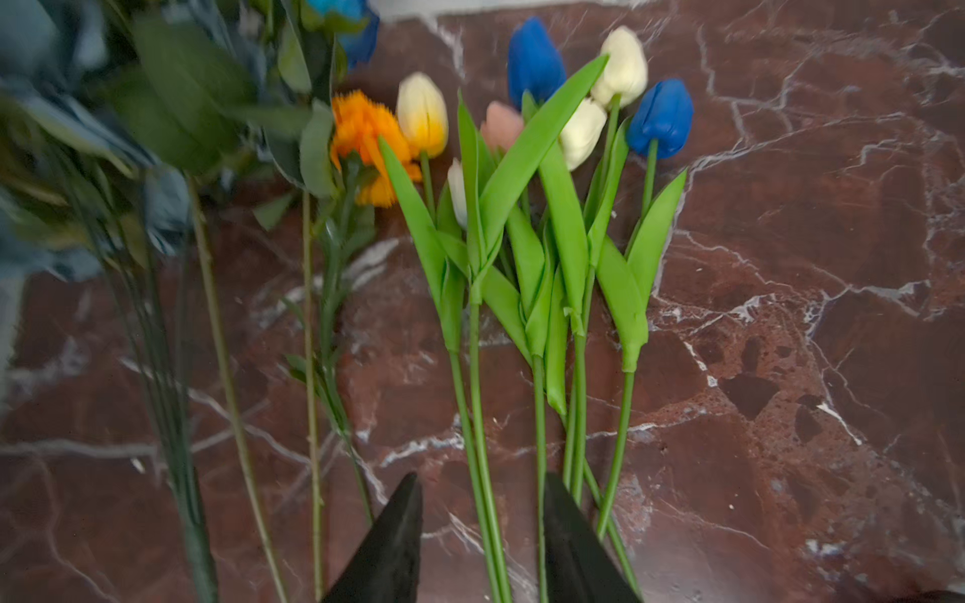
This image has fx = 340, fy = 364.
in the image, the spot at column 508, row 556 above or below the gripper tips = below
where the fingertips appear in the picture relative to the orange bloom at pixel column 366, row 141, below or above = below
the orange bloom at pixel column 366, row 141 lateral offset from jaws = 2 inches left
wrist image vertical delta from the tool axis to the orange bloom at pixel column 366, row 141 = 3 inches up
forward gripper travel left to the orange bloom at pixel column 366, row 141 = 5 inches
